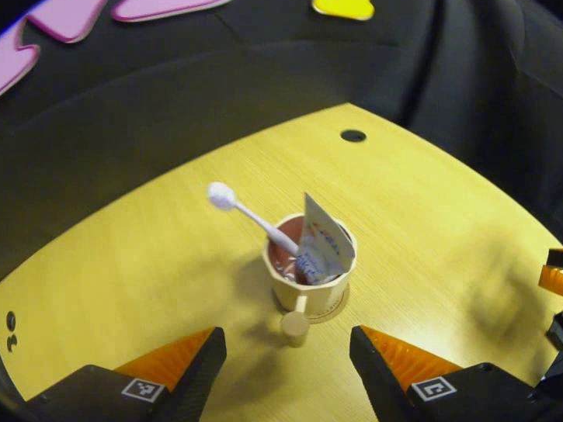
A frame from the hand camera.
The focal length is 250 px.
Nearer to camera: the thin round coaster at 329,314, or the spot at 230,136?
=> Going with the thin round coaster at 329,314.
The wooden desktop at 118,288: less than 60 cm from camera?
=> Yes
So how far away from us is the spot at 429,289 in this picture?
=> Close to 26.1 cm.
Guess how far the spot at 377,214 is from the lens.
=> 34.3 cm.
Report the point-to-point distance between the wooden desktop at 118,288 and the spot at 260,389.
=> Approximately 24.5 cm.
